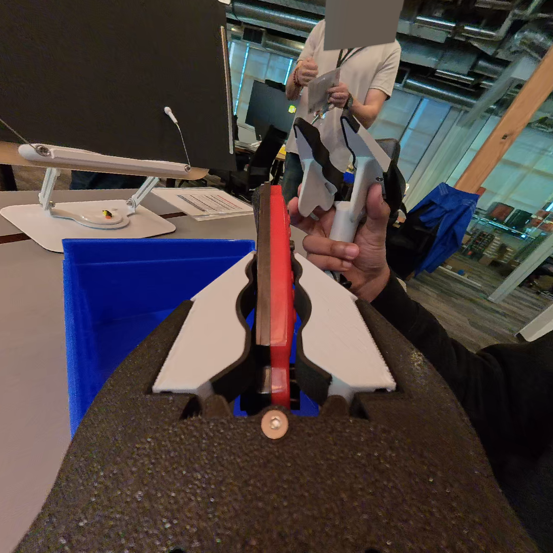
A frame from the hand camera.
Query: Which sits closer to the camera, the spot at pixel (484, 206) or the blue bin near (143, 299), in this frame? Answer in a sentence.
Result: It looks like the blue bin near (143, 299) is nearer.
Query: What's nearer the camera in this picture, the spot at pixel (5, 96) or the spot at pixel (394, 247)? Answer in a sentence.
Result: The spot at pixel (5, 96) is the nearer one.
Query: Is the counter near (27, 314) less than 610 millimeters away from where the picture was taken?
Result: Yes
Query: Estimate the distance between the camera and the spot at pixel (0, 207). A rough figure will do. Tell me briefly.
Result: 377 millimeters, roughly.
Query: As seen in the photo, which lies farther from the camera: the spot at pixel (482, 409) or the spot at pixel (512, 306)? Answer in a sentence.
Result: It's the spot at pixel (512, 306).
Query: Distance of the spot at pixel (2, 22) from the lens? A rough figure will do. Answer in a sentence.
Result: I'd say 234 millimeters.
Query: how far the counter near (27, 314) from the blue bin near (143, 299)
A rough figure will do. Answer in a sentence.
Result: That's roughly 110 millimeters.
